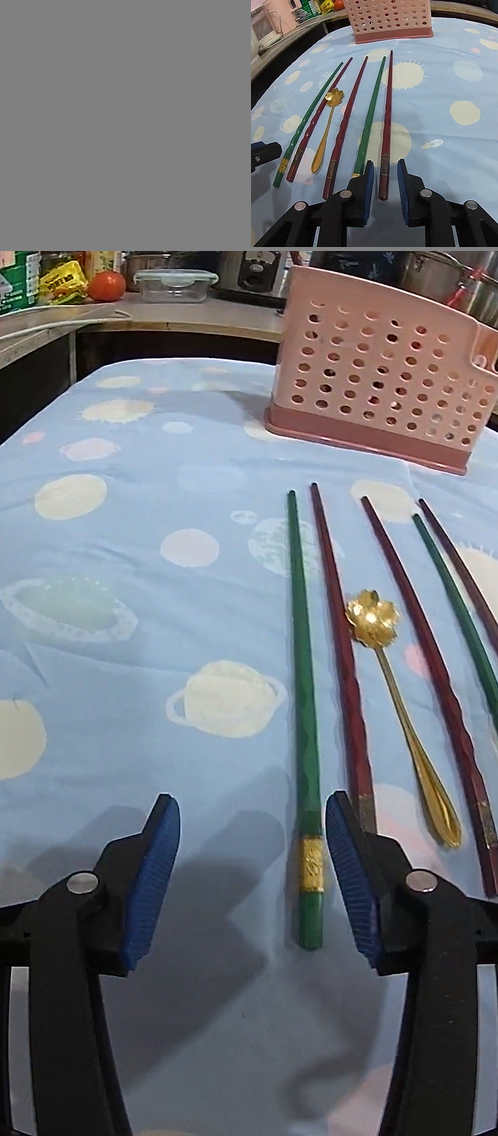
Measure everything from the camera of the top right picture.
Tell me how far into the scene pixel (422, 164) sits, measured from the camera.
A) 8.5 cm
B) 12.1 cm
B
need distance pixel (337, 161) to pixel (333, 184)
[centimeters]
2.4 cm
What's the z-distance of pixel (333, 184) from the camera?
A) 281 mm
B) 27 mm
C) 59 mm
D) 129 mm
D
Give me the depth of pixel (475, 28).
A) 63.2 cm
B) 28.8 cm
B
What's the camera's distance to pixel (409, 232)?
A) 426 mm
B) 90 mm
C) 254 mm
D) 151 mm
B
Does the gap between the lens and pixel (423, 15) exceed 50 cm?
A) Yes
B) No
B
